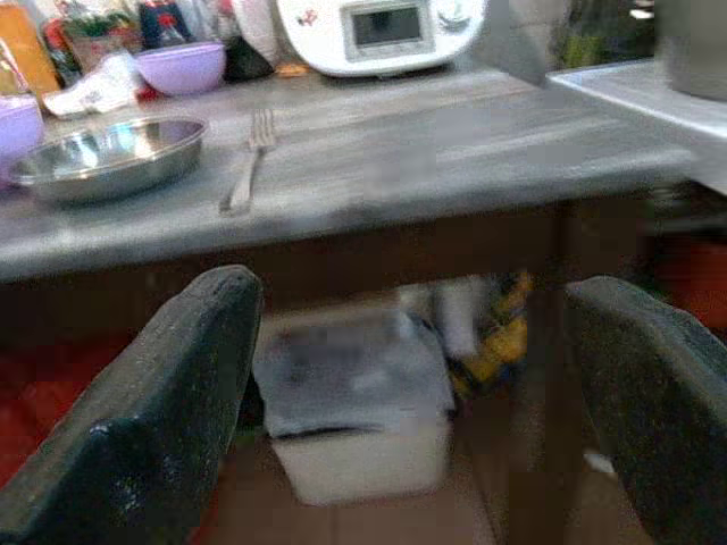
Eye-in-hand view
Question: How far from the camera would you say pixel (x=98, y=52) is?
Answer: 72.1cm

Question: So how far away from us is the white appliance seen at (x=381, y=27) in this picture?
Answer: 61.5cm

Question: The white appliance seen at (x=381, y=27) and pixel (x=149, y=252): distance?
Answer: 47.2cm

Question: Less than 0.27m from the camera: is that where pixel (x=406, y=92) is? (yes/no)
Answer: No

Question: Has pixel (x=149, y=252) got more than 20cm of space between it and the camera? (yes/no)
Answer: Yes

